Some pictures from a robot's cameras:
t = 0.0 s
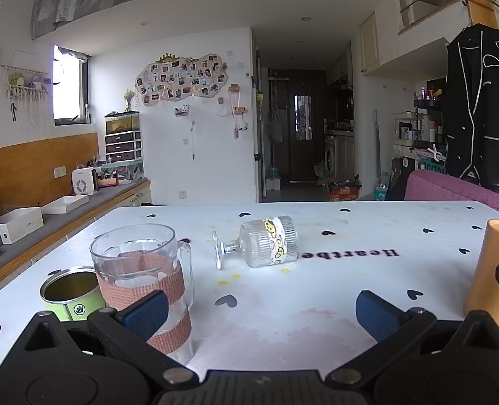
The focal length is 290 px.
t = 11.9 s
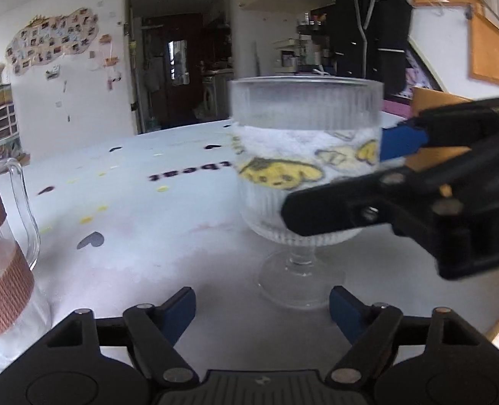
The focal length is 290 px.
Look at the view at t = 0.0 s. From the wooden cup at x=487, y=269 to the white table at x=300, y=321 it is 0.23 m.
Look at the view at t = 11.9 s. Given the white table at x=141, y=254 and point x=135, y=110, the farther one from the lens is point x=135, y=110.
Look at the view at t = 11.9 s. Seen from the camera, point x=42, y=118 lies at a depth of 2.02 m.
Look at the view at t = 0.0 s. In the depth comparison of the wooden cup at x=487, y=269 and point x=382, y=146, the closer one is the wooden cup at x=487, y=269.
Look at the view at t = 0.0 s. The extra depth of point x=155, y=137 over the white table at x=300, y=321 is 2.44 m.
